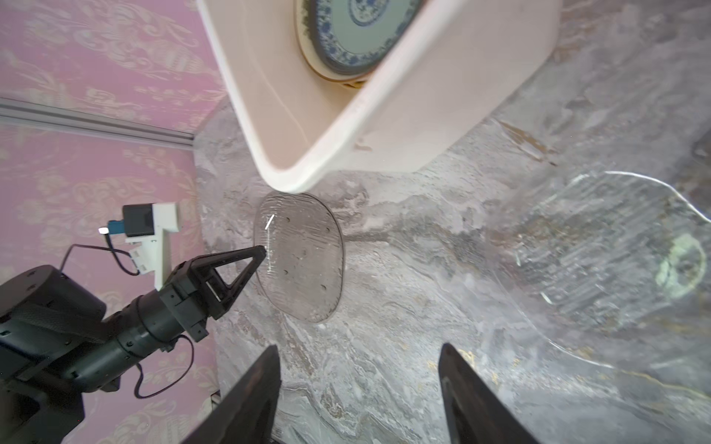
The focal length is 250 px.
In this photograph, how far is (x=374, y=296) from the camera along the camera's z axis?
343 mm

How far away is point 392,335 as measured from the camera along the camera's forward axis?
0.328m

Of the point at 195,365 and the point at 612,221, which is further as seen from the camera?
the point at 195,365

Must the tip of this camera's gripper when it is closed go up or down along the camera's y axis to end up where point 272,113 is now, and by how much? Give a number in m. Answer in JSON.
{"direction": "up", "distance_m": 0.133}

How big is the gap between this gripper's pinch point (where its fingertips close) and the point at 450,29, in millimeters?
127

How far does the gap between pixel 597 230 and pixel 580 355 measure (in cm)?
10.0

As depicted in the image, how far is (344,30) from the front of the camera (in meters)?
0.287

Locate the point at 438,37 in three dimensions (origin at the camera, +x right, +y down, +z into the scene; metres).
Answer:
(0.033, -0.068, 0.101)

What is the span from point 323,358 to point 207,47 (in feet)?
1.943

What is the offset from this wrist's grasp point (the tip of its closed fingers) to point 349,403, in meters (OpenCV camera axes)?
(-0.012, 0.216, 0.285)

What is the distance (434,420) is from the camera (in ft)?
0.967

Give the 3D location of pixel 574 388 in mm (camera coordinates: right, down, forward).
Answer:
(186, 138, 214)

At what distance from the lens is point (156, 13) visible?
415 mm

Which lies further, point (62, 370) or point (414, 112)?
point (62, 370)

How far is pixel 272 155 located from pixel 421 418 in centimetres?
33.2

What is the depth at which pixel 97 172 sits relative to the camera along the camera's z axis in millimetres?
634

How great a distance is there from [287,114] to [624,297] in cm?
30.8

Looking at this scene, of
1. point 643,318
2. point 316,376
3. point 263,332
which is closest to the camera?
point 643,318

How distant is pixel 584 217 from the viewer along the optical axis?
20.6cm

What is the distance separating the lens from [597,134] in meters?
0.200

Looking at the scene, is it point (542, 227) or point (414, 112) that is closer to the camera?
point (414, 112)

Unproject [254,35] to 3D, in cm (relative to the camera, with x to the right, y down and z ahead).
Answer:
(-11.0, -17.9, 26.4)

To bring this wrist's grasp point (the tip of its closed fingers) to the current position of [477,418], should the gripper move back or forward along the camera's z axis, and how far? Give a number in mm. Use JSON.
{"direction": "back", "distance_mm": 34}

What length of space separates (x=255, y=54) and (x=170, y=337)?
0.294 metres

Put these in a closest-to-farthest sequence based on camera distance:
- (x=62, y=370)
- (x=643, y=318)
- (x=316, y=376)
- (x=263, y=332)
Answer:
(x=643, y=318) < (x=62, y=370) < (x=316, y=376) < (x=263, y=332)

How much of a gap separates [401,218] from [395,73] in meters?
0.215

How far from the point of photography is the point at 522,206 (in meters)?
0.233
